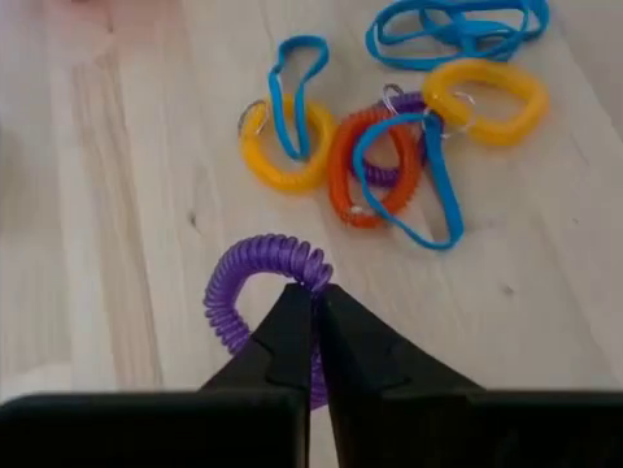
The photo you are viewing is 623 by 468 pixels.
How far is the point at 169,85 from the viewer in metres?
0.245

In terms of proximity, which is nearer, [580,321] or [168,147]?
[580,321]

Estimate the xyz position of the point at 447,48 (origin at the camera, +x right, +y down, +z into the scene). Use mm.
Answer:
(71, -98, 227)

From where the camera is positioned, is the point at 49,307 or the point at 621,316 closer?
the point at 621,316

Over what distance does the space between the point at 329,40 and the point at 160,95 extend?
0.340 ft

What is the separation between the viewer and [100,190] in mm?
233

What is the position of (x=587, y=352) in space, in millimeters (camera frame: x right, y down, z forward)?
(116, 50, 186)

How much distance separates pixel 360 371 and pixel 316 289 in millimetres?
38

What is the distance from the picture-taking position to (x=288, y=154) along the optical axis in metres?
0.218

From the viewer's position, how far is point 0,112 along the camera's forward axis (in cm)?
25.8

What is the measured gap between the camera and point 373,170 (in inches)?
8.11

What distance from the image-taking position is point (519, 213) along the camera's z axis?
203mm

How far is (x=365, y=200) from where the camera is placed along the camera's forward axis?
206 millimetres

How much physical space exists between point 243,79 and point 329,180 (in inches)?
3.34

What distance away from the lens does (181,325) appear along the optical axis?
0.682 feet

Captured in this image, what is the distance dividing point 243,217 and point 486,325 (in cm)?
12.5

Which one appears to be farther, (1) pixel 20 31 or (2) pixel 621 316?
(1) pixel 20 31
